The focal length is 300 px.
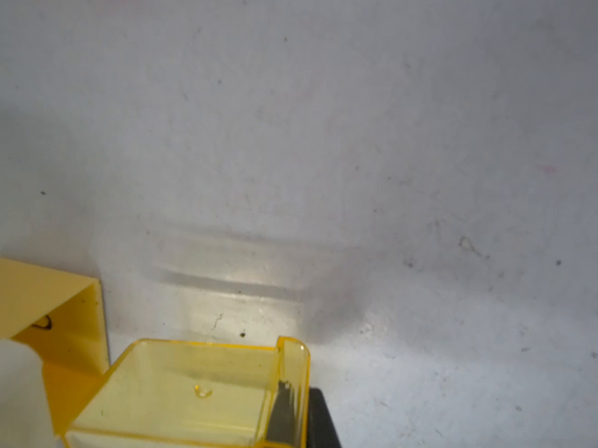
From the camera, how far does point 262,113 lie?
0.09m

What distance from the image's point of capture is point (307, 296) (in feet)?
0.34

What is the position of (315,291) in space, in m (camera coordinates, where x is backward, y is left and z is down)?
(-0.102, -0.006, 0.021)

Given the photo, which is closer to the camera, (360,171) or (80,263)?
(360,171)

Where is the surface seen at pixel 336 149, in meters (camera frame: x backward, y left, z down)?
(-0.087, -0.010, -0.020)

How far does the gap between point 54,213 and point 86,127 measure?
1.28 inches

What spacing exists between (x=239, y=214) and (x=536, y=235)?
0.09 meters

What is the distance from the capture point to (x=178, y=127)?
0.09 metres

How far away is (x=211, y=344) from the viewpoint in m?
0.10

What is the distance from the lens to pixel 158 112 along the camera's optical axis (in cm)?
9.0

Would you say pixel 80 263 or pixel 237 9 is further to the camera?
pixel 80 263

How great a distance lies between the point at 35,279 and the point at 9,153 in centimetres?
4.0

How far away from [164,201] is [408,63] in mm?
80

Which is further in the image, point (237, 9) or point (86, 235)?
point (86, 235)

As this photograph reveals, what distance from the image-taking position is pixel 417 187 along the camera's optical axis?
8.7 centimetres

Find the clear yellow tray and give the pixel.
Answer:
[183,395]

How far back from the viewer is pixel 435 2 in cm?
7.4

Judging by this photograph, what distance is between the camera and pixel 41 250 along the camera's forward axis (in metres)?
0.11
